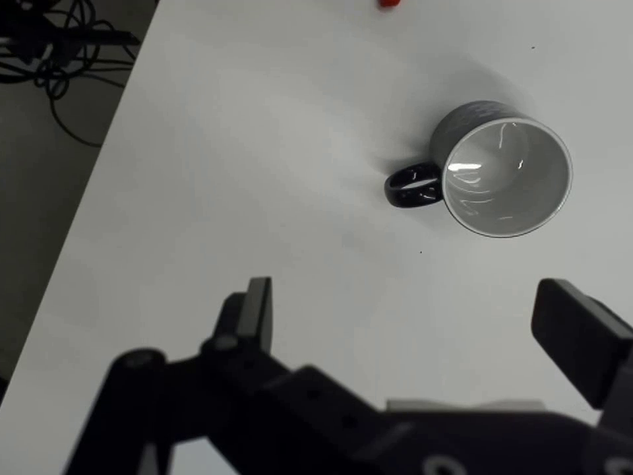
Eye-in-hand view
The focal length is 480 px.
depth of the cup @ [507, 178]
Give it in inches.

16.5

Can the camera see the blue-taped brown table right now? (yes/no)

No

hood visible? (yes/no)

No

